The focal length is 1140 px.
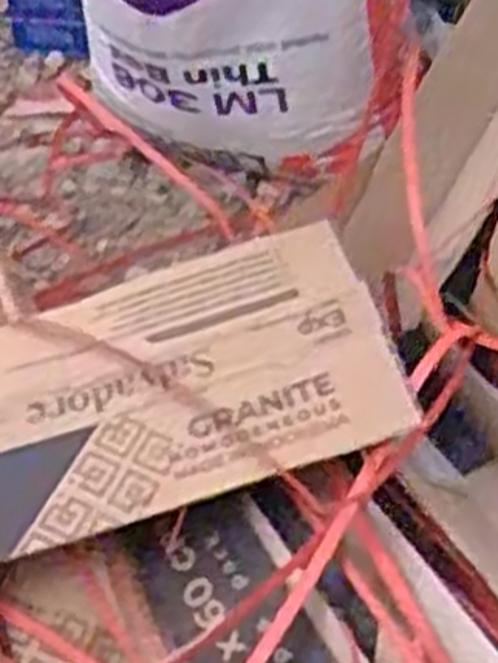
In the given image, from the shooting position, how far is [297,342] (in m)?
0.699

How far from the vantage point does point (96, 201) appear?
103.6 cm

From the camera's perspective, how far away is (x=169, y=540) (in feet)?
2.194

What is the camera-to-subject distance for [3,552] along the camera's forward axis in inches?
25.94

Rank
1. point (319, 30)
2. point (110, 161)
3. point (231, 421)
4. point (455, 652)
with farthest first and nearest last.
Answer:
point (110, 161), point (319, 30), point (231, 421), point (455, 652)

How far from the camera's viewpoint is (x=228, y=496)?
663mm

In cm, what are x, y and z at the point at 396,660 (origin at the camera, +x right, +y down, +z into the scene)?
(7.5, 16.8, 61.0)

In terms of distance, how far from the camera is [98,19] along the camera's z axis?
3.204 ft

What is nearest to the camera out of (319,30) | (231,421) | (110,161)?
(231,421)

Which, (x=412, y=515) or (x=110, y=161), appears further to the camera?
(x=110, y=161)

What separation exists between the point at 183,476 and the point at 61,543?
0.260 ft

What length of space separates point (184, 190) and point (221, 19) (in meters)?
0.163

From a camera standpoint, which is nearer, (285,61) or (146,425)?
(146,425)

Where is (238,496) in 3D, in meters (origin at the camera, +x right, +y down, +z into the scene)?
(-0.006, 0.094, 0.664)

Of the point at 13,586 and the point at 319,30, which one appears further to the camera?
the point at 319,30

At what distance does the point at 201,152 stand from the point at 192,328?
30.8 cm

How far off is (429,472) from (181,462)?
158mm

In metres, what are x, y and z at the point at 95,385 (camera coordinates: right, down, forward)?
(-0.095, 0.033, 0.701)

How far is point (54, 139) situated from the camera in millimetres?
1084

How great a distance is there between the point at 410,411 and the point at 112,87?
489 millimetres

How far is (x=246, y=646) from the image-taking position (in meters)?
0.638

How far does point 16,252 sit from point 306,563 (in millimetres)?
438

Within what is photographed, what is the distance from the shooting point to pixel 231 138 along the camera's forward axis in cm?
96.3
